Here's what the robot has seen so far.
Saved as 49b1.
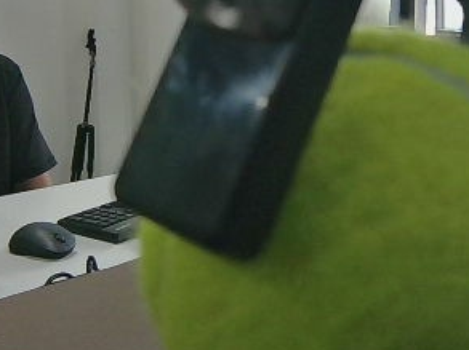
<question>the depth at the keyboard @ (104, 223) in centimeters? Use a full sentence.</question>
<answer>From where the picture was taken, the keyboard @ (104, 223) is about 124.2 centimeters away.</answer>
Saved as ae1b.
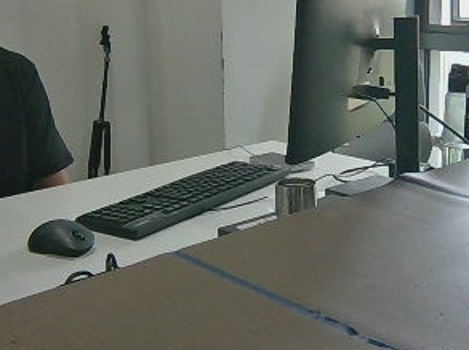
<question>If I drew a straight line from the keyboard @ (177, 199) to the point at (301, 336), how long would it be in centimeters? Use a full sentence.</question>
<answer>The distance from the keyboard @ (177, 199) to the point at (301, 336) is 72.7 centimeters.</answer>
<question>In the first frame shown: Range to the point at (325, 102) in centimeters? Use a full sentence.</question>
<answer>The point at (325, 102) lies at roughly 10.9 centimeters from the camera.</answer>
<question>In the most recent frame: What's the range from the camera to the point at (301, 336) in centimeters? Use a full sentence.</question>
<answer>In camera coordinates, the point at (301, 336) has a depth of 63.2 centimeters.</answer>
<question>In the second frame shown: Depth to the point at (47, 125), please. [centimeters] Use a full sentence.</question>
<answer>The distance from the camera to the point at (47, 125) is 156.7 centimeters.</answer>
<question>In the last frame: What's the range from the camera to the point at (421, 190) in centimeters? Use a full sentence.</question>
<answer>From the lens, the point at (421, 190) is about 103.5 centimeters away.</answer>
